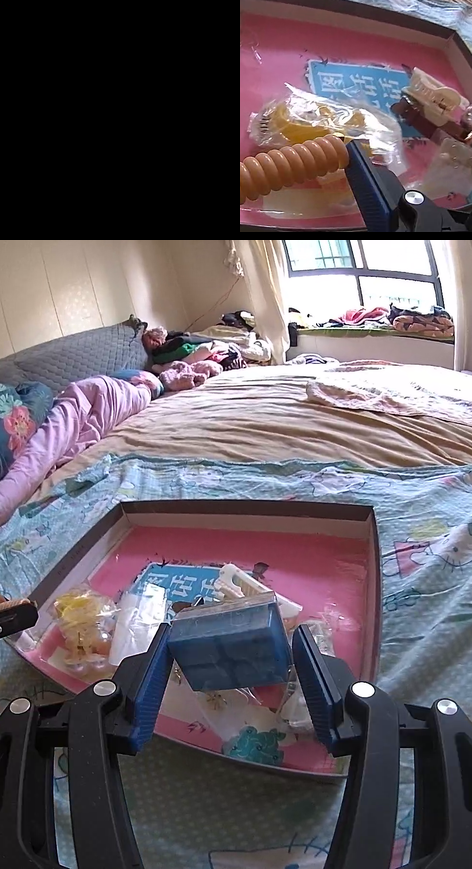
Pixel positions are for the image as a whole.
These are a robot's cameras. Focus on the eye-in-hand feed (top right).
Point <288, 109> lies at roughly 15.9 cm from the camera.
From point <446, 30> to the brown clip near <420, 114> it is 17.6 cm.
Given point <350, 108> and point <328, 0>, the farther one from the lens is point <328, 0>.
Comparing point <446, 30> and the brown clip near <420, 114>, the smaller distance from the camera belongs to the brown clip near <420, 114>.
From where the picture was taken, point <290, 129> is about 15.3 cm away.
